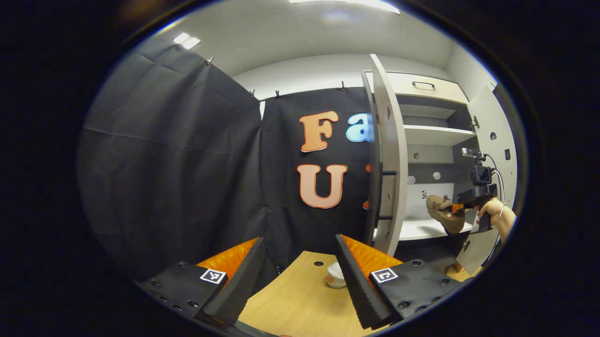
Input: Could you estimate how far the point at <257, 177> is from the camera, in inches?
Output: 46.1 in
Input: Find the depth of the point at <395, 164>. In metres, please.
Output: 0.298 m
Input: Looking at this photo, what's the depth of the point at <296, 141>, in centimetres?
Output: 118.3 cm
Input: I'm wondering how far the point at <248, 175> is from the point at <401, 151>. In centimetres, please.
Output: 103.5 cm
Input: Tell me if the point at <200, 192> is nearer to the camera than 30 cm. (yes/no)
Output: no
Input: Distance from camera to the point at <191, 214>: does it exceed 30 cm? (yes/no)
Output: yes
